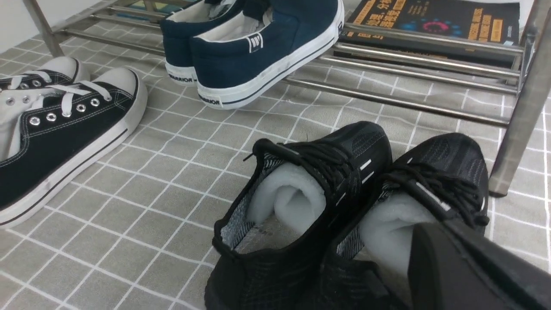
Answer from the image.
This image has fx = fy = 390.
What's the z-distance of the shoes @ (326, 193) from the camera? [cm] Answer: 30.6 cm
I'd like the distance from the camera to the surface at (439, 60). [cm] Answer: 50.0 cm
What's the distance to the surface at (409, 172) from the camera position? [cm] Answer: 29.0 cm
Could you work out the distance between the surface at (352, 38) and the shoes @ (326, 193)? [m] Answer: 0.351 m
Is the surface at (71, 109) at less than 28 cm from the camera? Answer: no
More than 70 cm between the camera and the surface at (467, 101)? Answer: no
